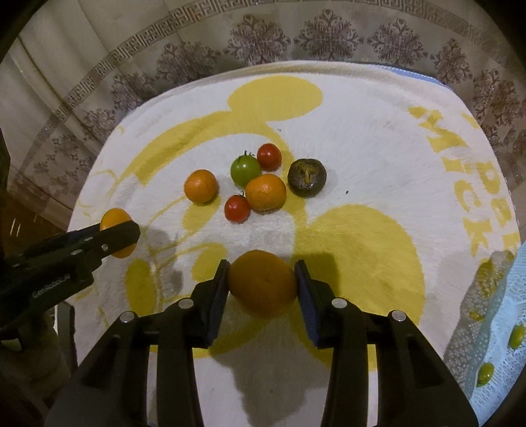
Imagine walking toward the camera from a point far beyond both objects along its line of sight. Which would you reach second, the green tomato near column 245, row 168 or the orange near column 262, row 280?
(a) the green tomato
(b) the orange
(b)
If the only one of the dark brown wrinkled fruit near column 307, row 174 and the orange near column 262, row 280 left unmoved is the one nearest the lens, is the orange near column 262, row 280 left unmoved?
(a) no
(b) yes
(b)
